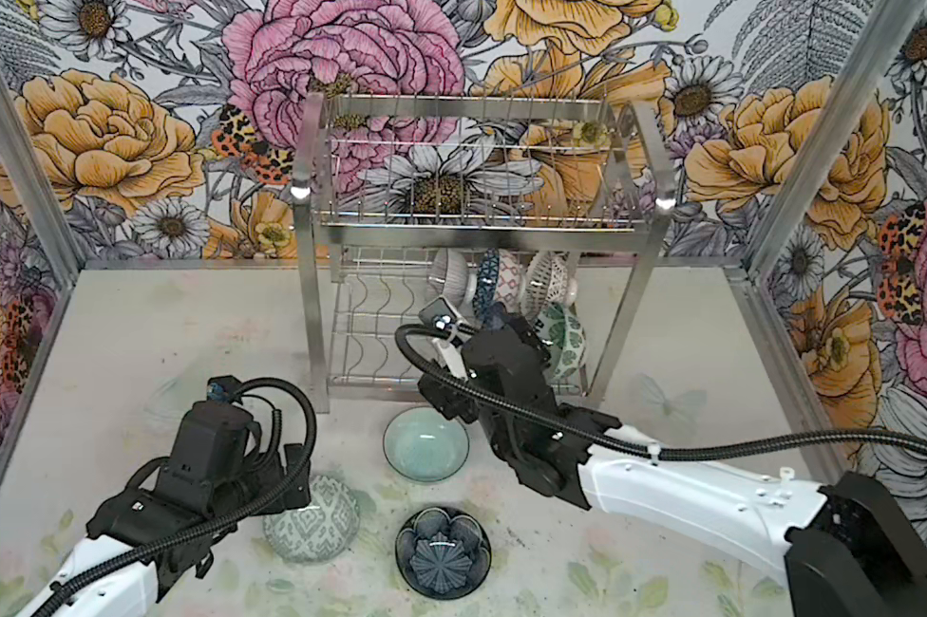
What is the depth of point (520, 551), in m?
0.917
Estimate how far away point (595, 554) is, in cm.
91.1
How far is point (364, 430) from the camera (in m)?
1.025
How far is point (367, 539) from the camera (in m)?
0.918
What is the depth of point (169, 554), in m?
0.566
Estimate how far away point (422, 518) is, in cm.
88.4
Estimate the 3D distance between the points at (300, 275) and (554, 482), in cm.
37.8
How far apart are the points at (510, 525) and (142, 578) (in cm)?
52.6
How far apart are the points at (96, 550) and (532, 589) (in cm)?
54.4
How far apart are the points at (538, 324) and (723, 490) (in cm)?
55.7
